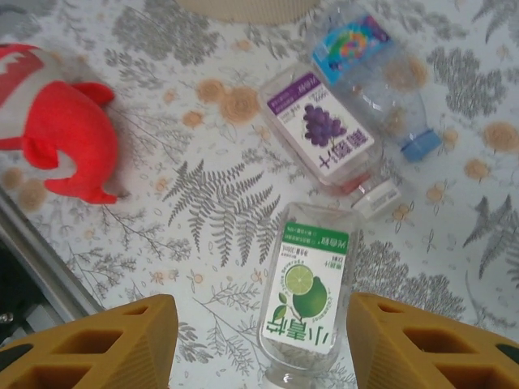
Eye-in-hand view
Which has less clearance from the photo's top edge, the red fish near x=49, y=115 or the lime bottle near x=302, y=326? The red fish
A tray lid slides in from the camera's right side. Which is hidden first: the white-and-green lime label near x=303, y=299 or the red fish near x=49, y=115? The white-and-green lime label
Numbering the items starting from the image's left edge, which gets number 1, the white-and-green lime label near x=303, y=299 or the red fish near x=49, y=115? The red fish
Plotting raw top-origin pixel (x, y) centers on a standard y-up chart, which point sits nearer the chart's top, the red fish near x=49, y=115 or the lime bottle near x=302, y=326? The lime bottle
